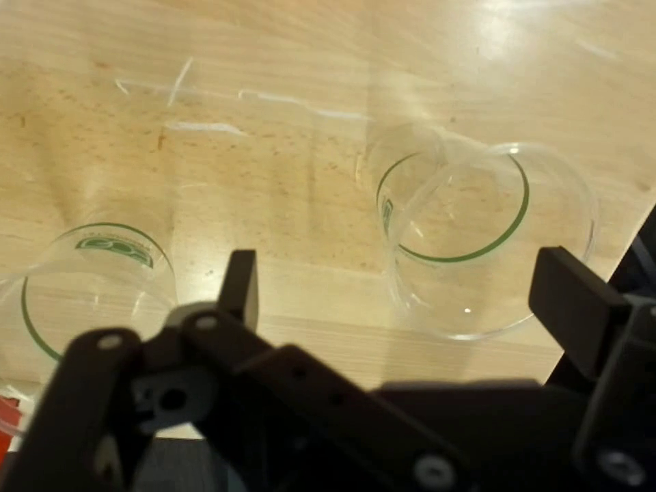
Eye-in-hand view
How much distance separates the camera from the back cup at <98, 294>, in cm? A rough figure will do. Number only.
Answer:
31
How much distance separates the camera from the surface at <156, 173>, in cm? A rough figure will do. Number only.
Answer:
28
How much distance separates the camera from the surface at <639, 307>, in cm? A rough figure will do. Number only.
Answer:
11
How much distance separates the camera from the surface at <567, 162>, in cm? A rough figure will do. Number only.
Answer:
32
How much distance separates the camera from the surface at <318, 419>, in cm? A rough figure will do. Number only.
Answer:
8
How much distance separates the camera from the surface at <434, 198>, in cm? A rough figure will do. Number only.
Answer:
31
